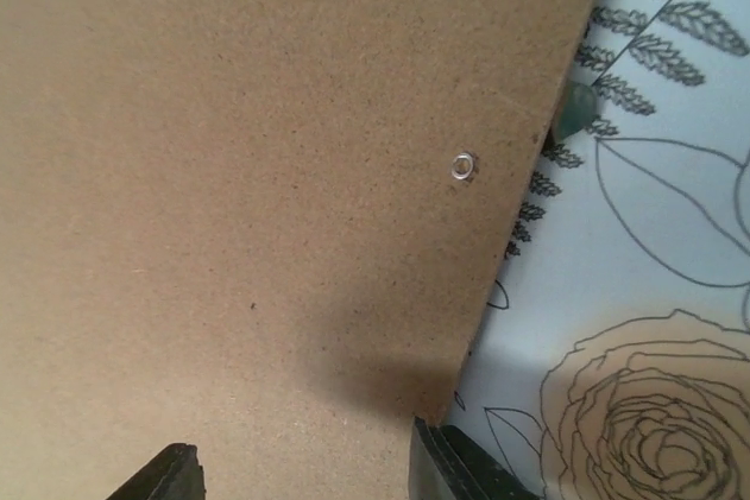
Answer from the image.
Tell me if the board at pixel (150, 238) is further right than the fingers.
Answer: No
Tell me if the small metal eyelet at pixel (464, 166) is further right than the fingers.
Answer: Yes
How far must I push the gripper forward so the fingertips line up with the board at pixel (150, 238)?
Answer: The board at pixel (150, 238): 5.4 centimetres.
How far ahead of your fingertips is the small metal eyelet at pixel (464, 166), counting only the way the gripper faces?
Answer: About 1.2 centimetres.
